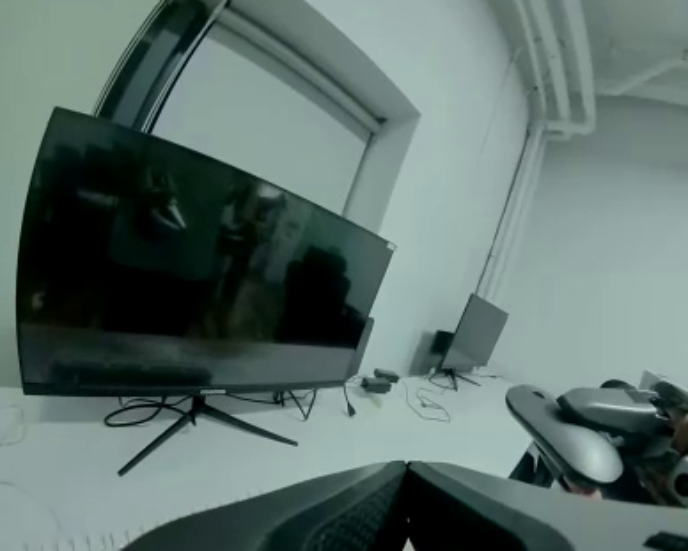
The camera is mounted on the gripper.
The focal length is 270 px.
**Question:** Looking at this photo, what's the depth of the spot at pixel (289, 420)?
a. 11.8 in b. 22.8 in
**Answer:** b. 22.8 in

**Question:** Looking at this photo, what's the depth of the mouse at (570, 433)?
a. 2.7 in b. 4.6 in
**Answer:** b. 4.6 in

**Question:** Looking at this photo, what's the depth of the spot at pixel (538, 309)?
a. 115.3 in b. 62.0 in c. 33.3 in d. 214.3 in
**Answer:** b. 62.0 in

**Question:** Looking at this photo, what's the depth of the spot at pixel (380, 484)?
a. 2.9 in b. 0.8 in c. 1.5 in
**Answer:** a. 2.9 in

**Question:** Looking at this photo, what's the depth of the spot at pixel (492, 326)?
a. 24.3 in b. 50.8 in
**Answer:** b. 50.8 in

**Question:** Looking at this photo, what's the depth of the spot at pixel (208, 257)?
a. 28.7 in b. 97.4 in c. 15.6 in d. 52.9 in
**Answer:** c. 15.6 in

